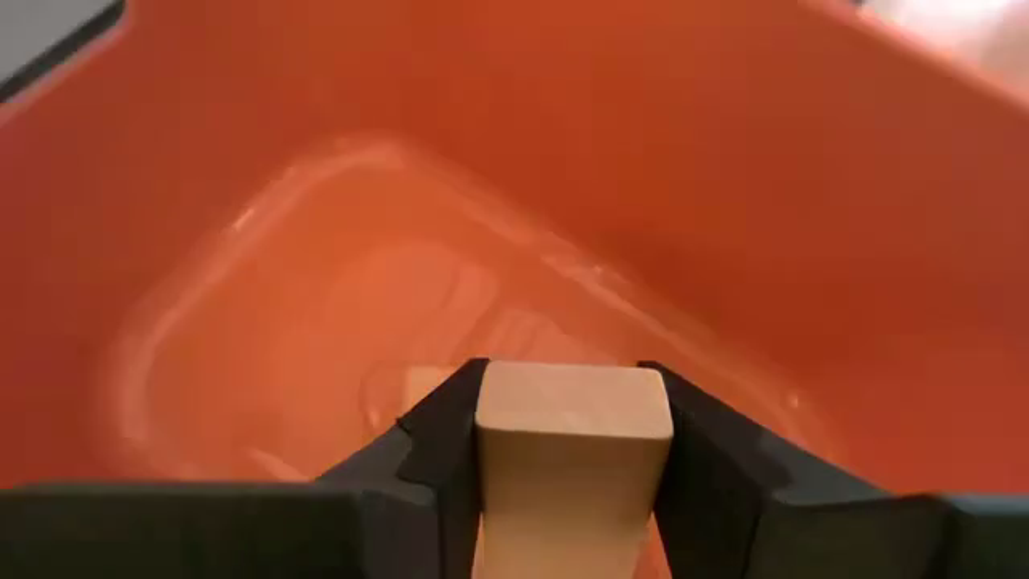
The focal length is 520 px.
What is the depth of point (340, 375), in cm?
19.4
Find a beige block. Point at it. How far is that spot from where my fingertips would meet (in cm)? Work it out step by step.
Where the fingertips would meet: pixel (567, 385), depth ≈ 11.0 cm
Beige block: pixel (573, 420), depth ≈ 7.7 cm
Forward = object depth - fingertip depth = 7.7 - 11.0 = -3.3 cm
Right of the fingertips ≈ -0.2 cm
Down from the fingertips ≈ 0.0 cm
Total distance = √(forward² + right² + down²) = √((-3.3)² + (-0.2)² + 0.0²) = 3.3 cm
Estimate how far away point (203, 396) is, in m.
0.18
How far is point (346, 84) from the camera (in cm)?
19.2
